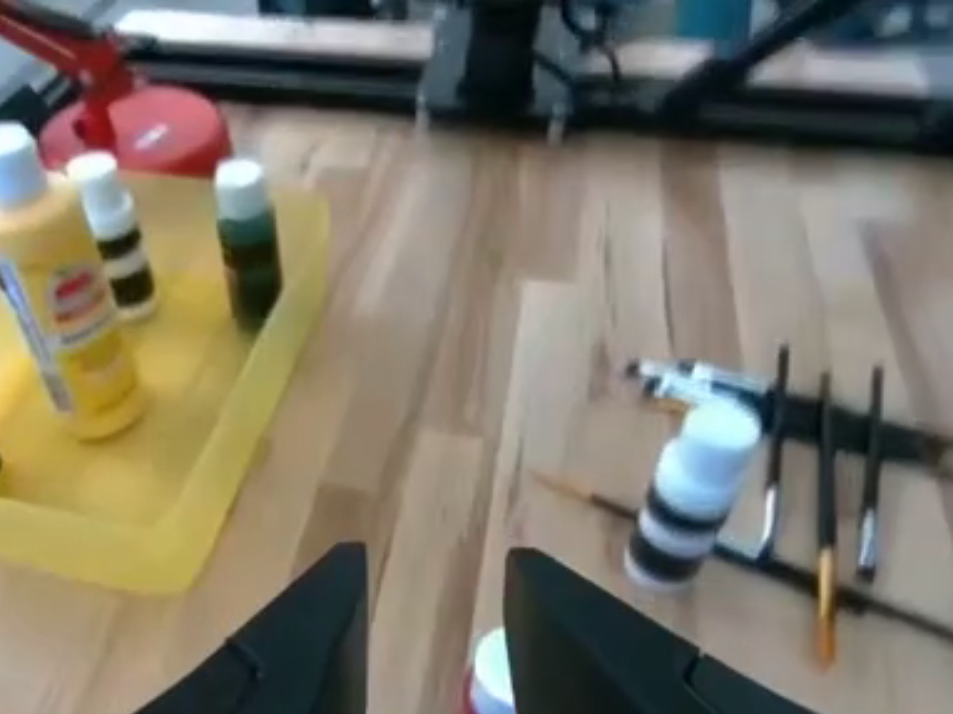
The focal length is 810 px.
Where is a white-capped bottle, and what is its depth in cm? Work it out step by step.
Pixel: (700, 468)
Edges: (653, 479), (729, 510)
Size in the image = √((729 − 653)² + (510 − 479)²) = 82 px
Actual size ≈ 3.1 cm
Depth = focal length × actual size / size in the image = 810 × 3.1 / 82 = 30.6 cm
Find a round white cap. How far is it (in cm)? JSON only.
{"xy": [491, 695], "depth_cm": 24.1}
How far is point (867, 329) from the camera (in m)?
0.486
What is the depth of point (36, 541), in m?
0.355
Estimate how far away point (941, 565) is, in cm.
37.7
